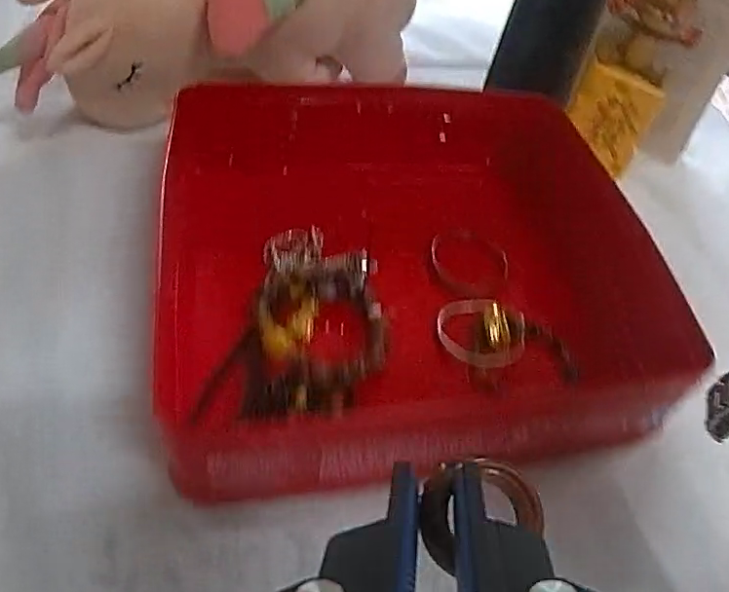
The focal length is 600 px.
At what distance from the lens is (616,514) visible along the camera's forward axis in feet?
0.864

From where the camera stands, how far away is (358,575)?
8.5cm

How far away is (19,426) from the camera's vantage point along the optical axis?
0.824ft

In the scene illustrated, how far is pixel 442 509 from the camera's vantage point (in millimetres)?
115

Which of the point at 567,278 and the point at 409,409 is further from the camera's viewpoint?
the point at 567,278

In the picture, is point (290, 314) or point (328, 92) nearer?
point (290, 314)

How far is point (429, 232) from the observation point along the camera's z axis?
1.234ft

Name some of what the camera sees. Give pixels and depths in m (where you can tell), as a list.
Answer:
- red tray (431, 448): 0.236 m
- brown ring (517, 496)
- pink plush unicorn (227, 0): 0.339 m
- gold ring (491, 329)

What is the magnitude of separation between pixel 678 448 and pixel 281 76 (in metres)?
0.379

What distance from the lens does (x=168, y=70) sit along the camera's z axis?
0.362 metres

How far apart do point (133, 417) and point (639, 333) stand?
269 millimetres

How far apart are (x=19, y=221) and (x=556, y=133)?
35.7 cm

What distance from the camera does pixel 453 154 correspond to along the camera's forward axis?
1.354 ft

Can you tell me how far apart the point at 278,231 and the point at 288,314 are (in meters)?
0.066

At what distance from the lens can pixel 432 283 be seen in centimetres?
34.8

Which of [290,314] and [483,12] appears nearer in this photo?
[290,314]

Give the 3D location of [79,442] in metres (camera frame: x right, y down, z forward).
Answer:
(-0.135, 0.065, 0.252)

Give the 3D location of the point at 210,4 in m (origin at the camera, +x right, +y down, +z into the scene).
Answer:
(-0.101, -0.184, 0.339)
